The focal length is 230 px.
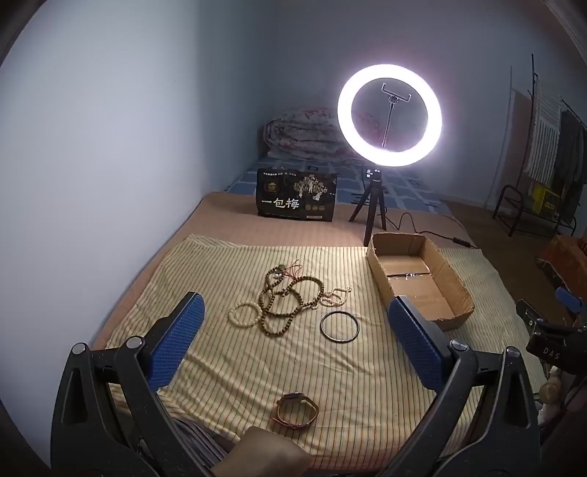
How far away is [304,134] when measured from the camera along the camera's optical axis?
1210 millimetres

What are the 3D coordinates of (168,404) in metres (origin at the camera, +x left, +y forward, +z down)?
(0.180, 0.215, 0.247)

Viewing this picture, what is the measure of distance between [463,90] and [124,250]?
2.305 metres

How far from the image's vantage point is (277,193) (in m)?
0.650

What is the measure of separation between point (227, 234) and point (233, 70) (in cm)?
71.0

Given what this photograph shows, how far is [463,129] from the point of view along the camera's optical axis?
138.3cm

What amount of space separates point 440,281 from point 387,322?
0.594ft

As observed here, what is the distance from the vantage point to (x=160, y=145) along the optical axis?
476 mm

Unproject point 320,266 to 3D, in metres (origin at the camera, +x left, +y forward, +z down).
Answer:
(-0.060, 0.505, 0.079)

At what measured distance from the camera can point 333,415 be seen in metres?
0.235

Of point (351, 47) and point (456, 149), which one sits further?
point (456, 149)

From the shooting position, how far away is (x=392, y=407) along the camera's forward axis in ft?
0.767

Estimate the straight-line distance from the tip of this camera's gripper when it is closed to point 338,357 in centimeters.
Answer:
25.9

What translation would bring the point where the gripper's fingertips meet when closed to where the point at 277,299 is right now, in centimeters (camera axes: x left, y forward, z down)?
(3.1, 28.8, 9.6)

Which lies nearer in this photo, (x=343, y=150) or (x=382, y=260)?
(x=382, y=260)

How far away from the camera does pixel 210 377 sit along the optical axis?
27.4 centimetres

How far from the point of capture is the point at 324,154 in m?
1.269

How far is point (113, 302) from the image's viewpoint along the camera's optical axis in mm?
357

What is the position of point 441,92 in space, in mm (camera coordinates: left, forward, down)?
(-1188, 1273, -1123)

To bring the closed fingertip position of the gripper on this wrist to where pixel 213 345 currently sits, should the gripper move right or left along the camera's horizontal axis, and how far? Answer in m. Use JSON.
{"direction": "left", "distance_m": 0.133}

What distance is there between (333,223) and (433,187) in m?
1.590

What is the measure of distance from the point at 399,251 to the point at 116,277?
671 millimetres

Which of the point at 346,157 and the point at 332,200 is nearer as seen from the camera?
the point at 332,200

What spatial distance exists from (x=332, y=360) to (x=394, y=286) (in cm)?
21.9

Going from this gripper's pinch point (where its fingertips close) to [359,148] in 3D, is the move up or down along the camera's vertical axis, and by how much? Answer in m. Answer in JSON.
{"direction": "up", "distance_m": 0.242}

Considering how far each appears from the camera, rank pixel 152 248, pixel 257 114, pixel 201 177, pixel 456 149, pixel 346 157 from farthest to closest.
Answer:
pixel 456 149
pixel 346 157
pixel 257 114
pixel 201 177
pixel 152 248

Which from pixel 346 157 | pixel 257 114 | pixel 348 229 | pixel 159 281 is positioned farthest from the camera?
pixel 346 157
